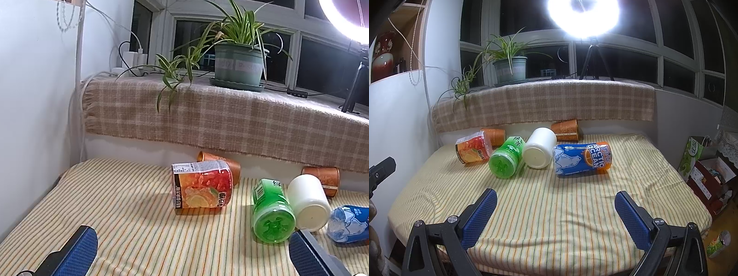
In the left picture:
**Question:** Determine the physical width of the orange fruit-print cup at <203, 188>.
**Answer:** About 99 millimetres

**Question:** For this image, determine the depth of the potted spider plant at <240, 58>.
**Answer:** About 518 millimetres

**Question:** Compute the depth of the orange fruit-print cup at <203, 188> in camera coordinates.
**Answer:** About 368 millimetres

